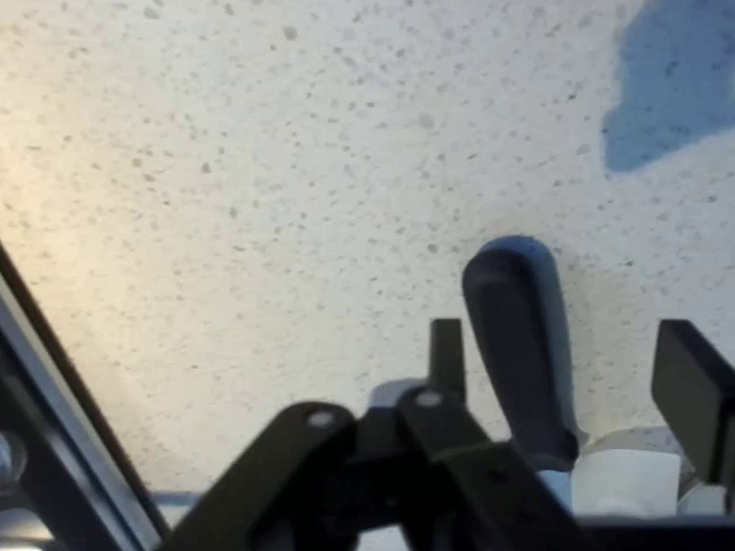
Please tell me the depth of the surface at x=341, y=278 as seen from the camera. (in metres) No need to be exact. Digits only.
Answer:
0.28
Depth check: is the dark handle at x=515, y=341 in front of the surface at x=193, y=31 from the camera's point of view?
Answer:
no
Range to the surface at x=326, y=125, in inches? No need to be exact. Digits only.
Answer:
9
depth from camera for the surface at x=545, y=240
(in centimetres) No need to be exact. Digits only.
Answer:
26
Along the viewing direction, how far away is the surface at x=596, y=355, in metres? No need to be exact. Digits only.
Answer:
0.29
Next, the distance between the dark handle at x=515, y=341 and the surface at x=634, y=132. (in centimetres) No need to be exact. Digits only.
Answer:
9
